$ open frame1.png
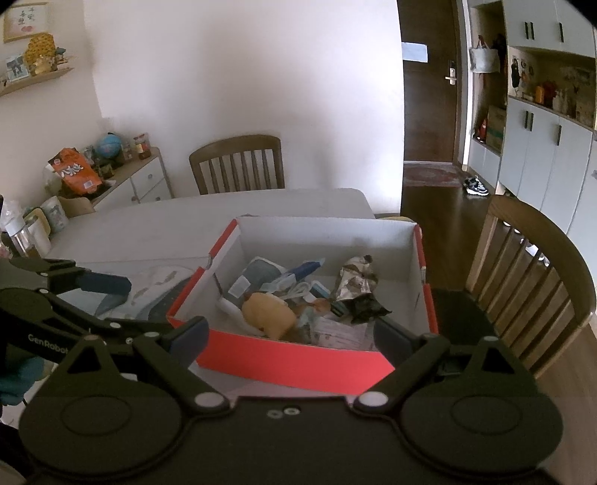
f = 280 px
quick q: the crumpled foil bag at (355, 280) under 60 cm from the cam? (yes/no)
yes

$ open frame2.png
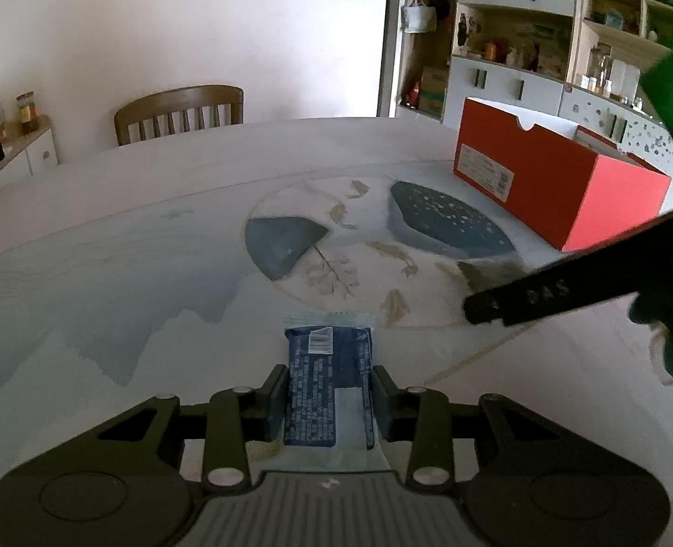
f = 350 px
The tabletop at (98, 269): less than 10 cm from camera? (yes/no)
no

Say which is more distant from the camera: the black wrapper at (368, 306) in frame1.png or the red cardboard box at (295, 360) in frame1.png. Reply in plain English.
Depth comparison of the black wrapper at (368, 306) in frame1.png and the red cardboard box at (295, 360) in frame1.png: the farther is the black wrapper.

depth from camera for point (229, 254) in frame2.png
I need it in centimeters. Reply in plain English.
The distance between the lens and point (229, 254) in frame2.png is 26 cm.

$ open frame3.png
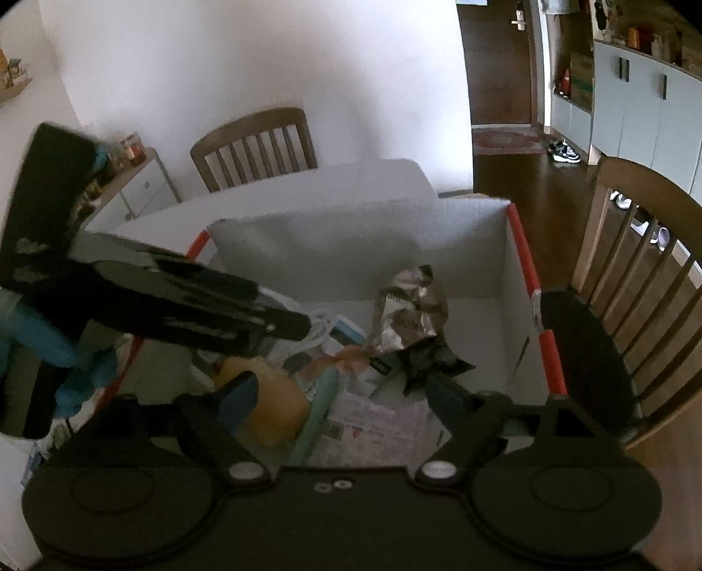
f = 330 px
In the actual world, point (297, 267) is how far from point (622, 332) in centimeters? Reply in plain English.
The direct distance between point (297, 267) and point (622, 332) works out to 67 cm.

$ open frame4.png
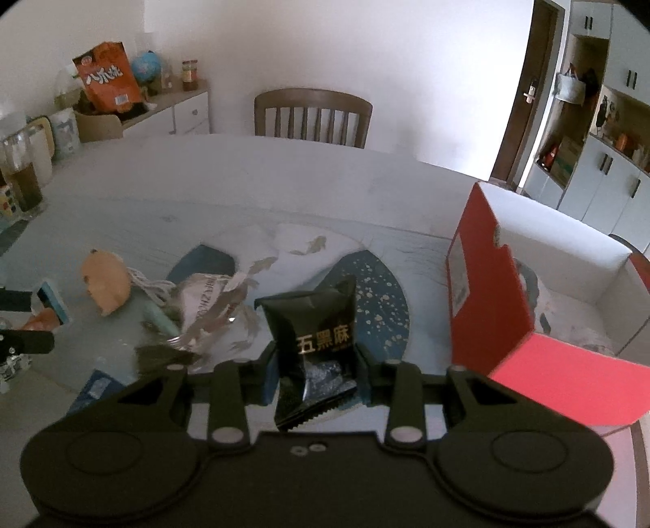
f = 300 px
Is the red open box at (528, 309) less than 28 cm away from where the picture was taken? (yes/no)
yes

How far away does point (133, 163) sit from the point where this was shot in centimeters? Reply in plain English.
Looking through the camera, point (133, 163) is about 49 cm away.

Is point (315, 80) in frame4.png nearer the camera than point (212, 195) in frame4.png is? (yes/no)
no

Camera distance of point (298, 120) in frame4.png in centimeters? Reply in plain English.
Along the camera's viewing axis, point (298, 120) in frame4.png is 110 cm out.

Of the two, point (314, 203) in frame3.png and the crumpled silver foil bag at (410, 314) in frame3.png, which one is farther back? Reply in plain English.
As for point (314, 203) in frame3.png and the crumpled silver foil bag at (410, 314) in frame3.png, the farther away is point (314, 203) in frame3.png.

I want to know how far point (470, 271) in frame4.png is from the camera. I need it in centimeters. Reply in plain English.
From where the picture was taken, point (470, 271) in frame4.png is about 26 cm away.

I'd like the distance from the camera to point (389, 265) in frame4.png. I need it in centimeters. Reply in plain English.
The range from the camera to point (389, 265) in frame4.png is 33 cm.

